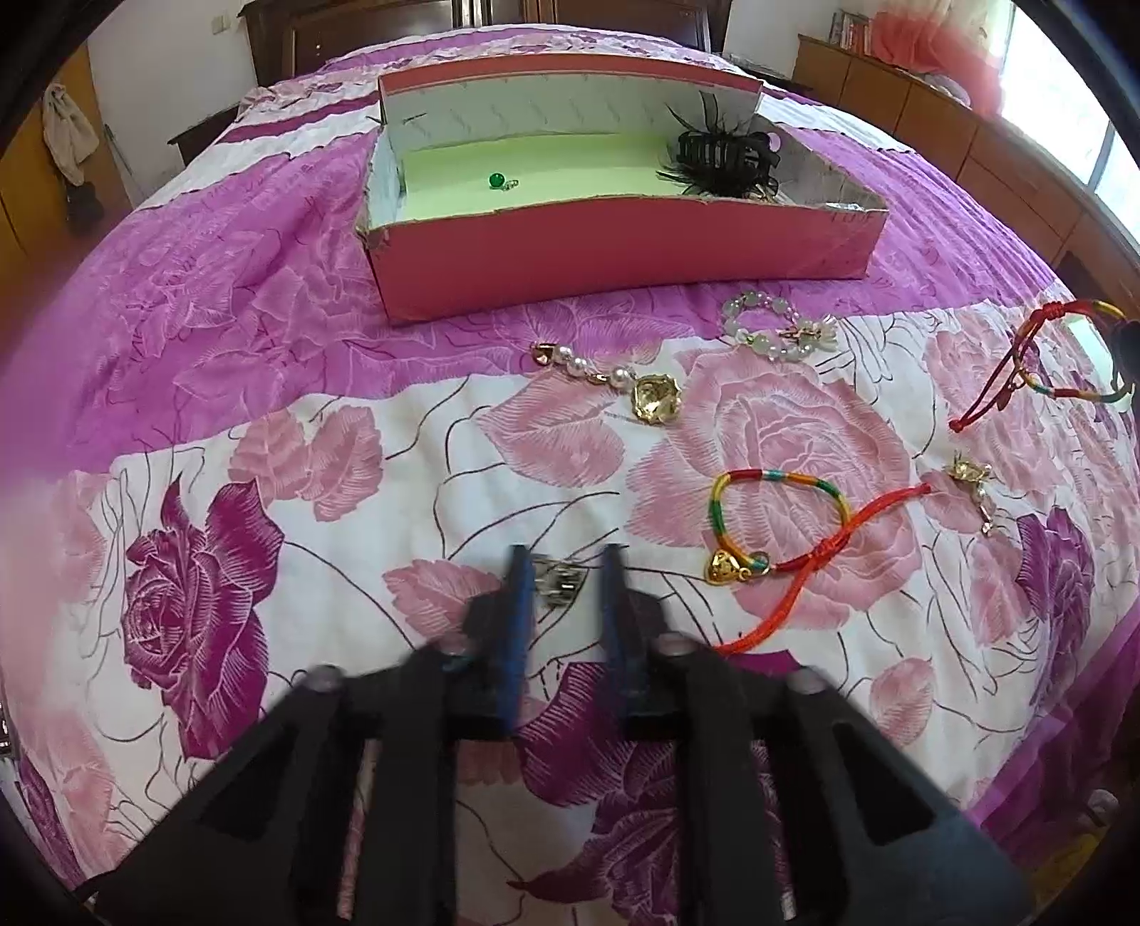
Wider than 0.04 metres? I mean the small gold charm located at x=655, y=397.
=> No
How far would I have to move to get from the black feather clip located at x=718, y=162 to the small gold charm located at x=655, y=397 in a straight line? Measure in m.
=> 0.211 metres
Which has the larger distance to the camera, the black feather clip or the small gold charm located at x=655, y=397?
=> The black feather clip
